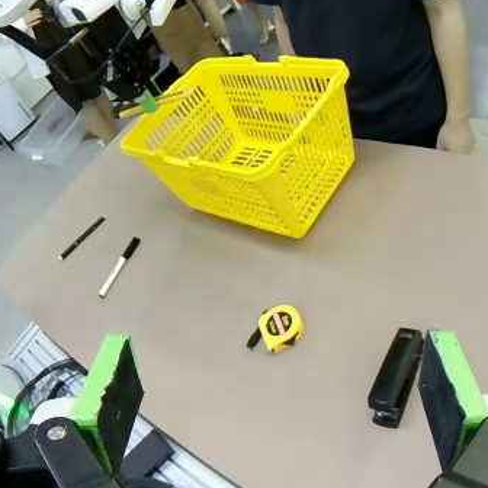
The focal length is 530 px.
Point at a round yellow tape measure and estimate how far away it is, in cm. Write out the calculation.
Location: (279, 323)
Edges: (270, 348), (291, 307)
Size in pixels = sqrt((291 - 270)^2 + (348 - 307)^2) = 46 px
Physical size: about 6.5 cm
Depth = focal length * physical size / size in pixels = 530 * 6.5 / 46 = 74.9 cm
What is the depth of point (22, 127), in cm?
394.8
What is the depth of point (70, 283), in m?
0.985
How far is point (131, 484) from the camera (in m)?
0.757
